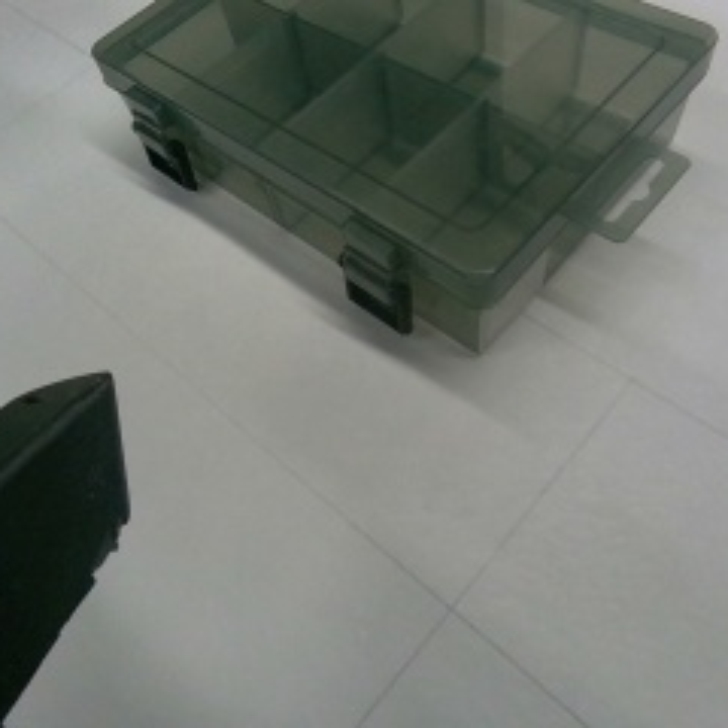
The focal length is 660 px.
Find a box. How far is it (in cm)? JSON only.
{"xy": [453, 147], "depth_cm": 22.5}
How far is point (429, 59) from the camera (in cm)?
26.9
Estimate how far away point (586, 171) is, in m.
0.199
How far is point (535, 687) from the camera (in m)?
0.175
